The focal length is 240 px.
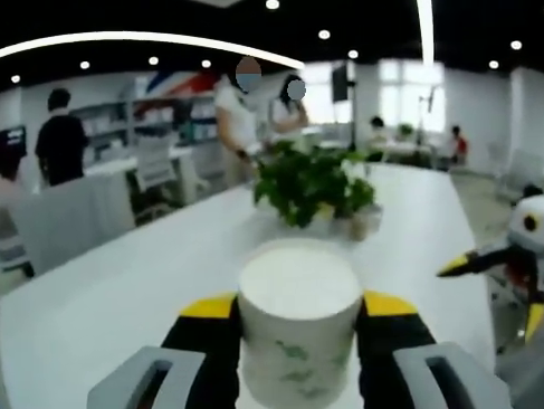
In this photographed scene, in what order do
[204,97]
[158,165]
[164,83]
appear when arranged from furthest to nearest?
[204,97]
[164,83]
[158,165]

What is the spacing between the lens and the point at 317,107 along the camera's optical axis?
221.58 inches

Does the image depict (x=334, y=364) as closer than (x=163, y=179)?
Yes

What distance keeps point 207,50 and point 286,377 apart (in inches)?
263.09

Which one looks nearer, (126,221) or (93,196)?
(93,196)

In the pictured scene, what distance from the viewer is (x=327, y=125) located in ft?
18.287

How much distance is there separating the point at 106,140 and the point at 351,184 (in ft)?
16.049

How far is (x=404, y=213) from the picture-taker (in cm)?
88.2

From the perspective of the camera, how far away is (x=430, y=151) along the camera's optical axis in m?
2.544

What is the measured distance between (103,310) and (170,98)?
5410 millimetres

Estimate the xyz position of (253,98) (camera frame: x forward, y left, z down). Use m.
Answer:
(1.509, 0.138, -0.716)

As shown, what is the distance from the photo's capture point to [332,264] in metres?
0.098

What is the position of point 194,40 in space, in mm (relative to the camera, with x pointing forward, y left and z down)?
(3102, 1334, -2663)

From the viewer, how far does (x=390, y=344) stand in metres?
0.059

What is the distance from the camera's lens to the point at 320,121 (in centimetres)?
571.4

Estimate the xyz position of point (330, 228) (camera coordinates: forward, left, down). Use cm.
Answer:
(80.6, -20.0, 8.4)

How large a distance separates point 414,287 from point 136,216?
3.136 metres

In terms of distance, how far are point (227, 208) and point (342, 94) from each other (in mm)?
1566

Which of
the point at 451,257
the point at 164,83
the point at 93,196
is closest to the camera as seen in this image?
the point at 451,257

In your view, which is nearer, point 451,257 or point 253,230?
point 451,257

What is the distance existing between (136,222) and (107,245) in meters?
2.322

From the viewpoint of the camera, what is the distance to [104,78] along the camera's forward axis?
11.315 feet

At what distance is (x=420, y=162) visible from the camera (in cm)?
271.1
